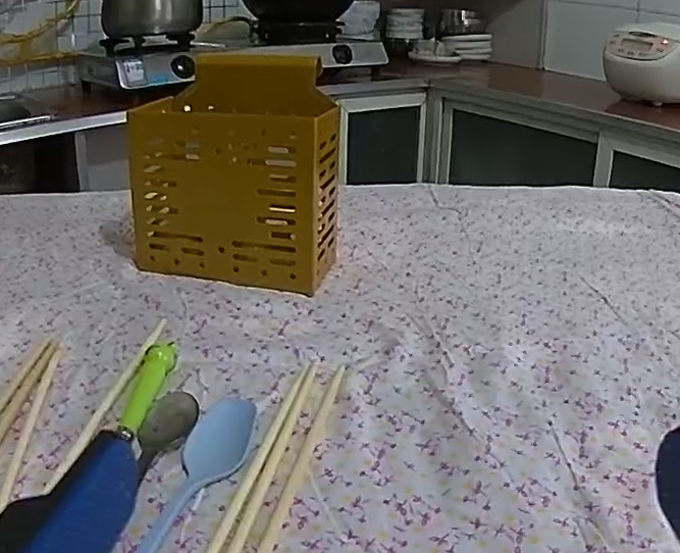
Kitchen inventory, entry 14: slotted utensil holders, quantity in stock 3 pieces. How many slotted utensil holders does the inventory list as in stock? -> The inventory lists 3 pieces in stock.
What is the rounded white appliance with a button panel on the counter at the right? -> It looks like a rice cooker.
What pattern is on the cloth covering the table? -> The cloth has a small pink and purple floral print on a pale background.
camera to point (610, 73) distance pls
[millimetres] -> 1371
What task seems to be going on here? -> Putting utensils into a holder
Estimate the camera's range to the rice cooker at pixel (658, 62). [millimetres] -> 1263
How far is the green-handled utensil at pixel (150, 384) from where the picture was taken, in millimetres? -> 341
